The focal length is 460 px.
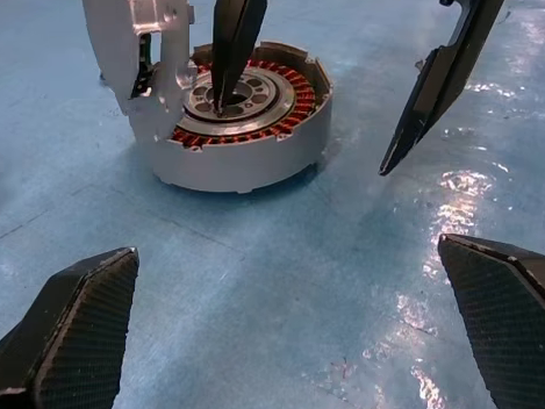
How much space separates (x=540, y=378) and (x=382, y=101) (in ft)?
0.728

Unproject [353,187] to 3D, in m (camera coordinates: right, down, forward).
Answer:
(0.037, -0.007, 0.210)

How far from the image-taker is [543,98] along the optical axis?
27.7 cm

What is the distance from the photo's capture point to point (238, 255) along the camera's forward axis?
181 mm

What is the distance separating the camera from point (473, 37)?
0.171 m

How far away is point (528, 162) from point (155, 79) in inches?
7.25

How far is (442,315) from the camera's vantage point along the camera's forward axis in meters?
0.161

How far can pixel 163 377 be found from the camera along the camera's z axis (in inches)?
5.63

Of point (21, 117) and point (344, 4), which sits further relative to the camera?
point (344, 4)

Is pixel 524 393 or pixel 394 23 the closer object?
pixel 524 393

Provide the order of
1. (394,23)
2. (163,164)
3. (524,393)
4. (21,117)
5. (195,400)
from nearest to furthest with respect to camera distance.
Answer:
1. (524,393)
2. (195,400)
3. (163,164)
4. (21,117)
5. (394,23)

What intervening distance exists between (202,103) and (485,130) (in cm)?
15.3

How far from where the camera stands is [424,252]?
0.599 ft

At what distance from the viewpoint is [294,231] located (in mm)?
189

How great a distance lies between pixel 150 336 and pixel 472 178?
0.527ft

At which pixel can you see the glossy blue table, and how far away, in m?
(361, 296), 0.167 m

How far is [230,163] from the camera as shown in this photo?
184mm

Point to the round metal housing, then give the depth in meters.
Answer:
(242, 134), 0.193 meters

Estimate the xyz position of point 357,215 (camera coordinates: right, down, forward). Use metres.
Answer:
(0.036, 0.005, 0.197)
